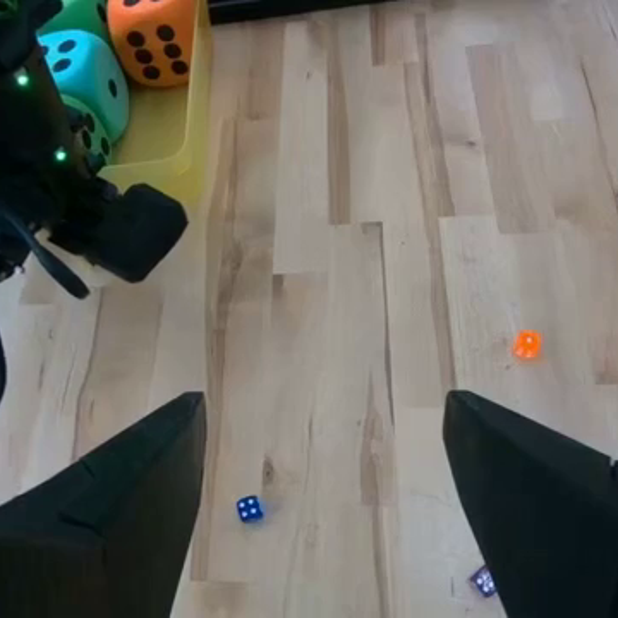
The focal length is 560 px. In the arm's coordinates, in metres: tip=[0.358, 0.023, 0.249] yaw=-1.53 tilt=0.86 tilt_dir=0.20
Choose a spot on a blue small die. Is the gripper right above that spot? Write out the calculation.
Blue small die: at (248, 505)
Spot straight below the gripper: (371, 550)
Offset right in the picture ≈ -0.075 m
Offset up in the picture ≈ 0.026 m
Picture right, in the arm's axes = (cos(yaw), sin(yaw)) = (cos(-1.53), sin(-1.53)) = (0.041, -0.999)
Picture up, in the arm's axes = (-sin(yaw), cos(yaw)) = (0.999, 0.041)
Move = offset right · picture right + offset up · picture up = -0.075 · (0.041, -0.999) + 0.026 · (0.999, 0.041) = (0.023, 0.076) m
Target = tip + move = (0.358, 0.023) + (0.023, 0.076) = (0.381, 0.099) m
Length of the move = √(0.023² + 0.076²) = 0.079 m
Lined up (within 0.02 m)? 0.079 ≥ 0.02, so no
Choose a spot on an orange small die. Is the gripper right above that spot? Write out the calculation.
Orange small die: at (526, 344)
Spot straight below the gripper: (371, 550)
Offset right in the picture ≈ 0.112 m
Offset up in the picture ≈ 0.126 m
Picture right, in the arm's axes = (cos(yaw), sin(yaw)) = (cos(-1.53), sin(-1.53)) = (0.041, -0.999)
Picture up, in the arm's axes = (-sin(yaw), cos(yaw)) = (0.999, 0.041)
Move = offset right · picture right + offset up · picture up = 0.112 · (0.041, -0.999) + 0.126 · (0.999, 0.041) = (0.130, -0.107) m
Target = tip + move = (0.358, 0.023) + (0.130, -0.107) = (0.488, -0.084) m
Length of the move = √(0.130² + (-0.107)²) = 0.168 m
Lined up (within 0.02 m)? 0.168 ≥ 0.02, so no
